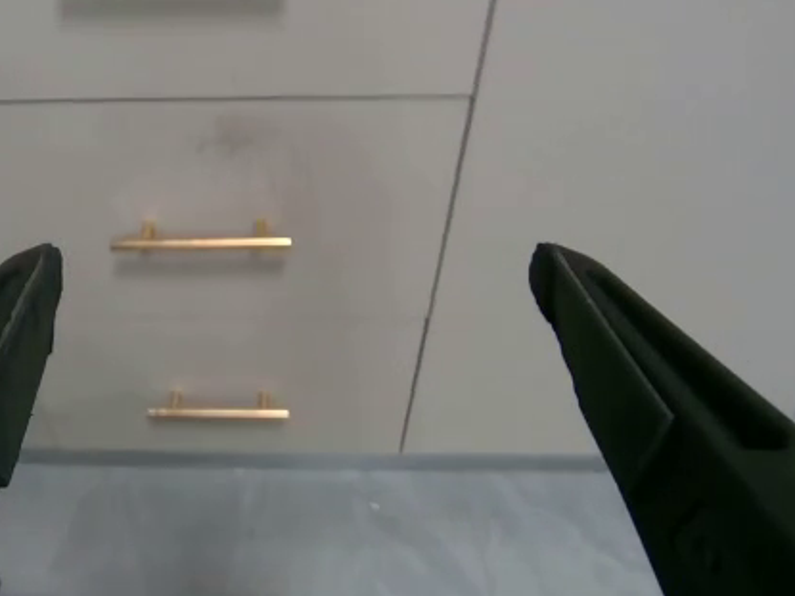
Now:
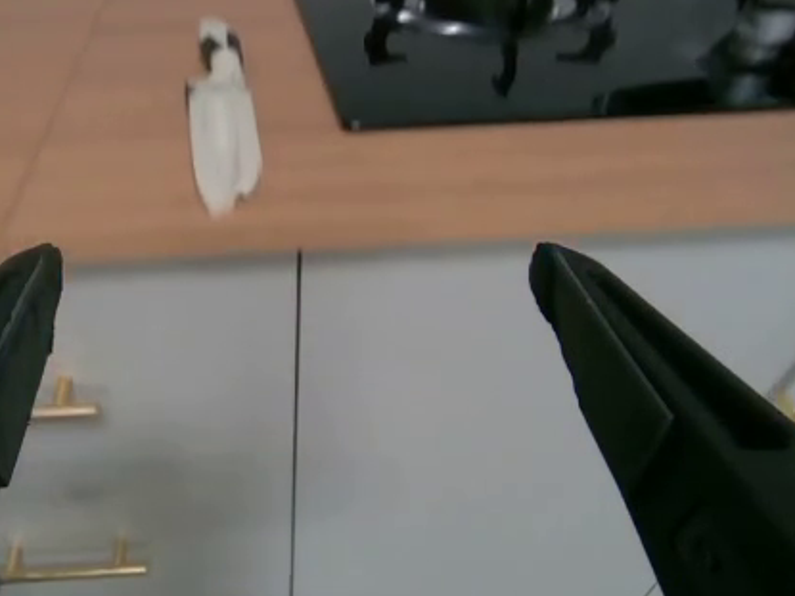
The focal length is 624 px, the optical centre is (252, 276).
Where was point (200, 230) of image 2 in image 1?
out of view
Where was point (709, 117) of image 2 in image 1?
out of view
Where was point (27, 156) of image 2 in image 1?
out of view
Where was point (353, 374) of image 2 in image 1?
[542, 10]
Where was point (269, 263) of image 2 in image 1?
out of view
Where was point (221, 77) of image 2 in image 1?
out of view
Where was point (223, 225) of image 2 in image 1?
out of view
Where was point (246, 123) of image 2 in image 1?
out of view
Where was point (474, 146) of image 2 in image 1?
out of view
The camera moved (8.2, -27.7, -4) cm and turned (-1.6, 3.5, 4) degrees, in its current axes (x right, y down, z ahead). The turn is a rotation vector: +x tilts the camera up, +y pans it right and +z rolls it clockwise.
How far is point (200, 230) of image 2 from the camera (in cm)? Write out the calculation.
Match in image 1: out of view, so can't triangulate
Depth by eye: about 32.6 cm
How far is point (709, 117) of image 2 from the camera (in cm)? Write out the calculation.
Match in image 1: out of view, so can't triangulate
Depth by eye: about 39.2 cm
